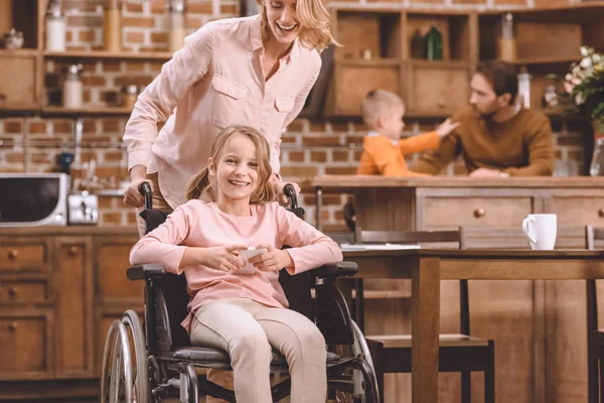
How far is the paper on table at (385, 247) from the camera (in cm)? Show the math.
Opposite edges: (341, 247), (421, 246)
Physical size ≈ 22.4 cm
Size in the image = √((421 - 341)² + (247 - 246)²) = 80 px
Focal length ≈ 1680 px
Distance from the camera = focal length × physical size / size in the image = 1680 × 22.4 / 80 = 470.4 cm
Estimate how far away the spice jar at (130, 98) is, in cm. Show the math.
Opposite edges: (130, 84), (130, 109)
Physical size ≈ 12.6 cm
Size in the image = 109 - 84 = 25 px
Distance from the camera = focal length × physical size / size in the image = 1680 × 12.6 / 25 = 846.7 cm
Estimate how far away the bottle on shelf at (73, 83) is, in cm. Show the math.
Opposite edges: (72, 64), (72, 108)
Physical size ≈ 22.4 cm
Size in the image = 108 - 64 = 44 px
Distance from the camera = focal length × physical size / size in the image = 1680 × 22.4 / 44 = 855.3 cm
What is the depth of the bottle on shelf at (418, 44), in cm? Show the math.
Opposite edges: (418, 29), (418, 58)
Physical size ≈ 16.1 cm
Size in the image = 58 - 29 = 29 px
Distance from the camera = focal length × physical size / size in the image = 1680 × 16.1 / 29 = 932.7 cm
